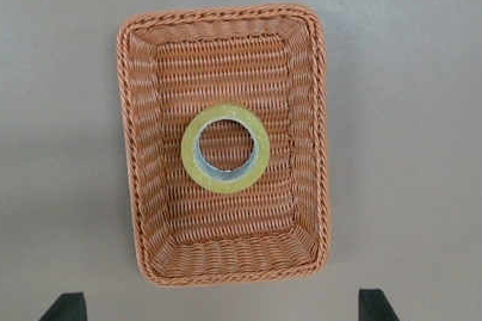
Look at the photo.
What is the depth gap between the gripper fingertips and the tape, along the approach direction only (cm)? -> 43 centimetres
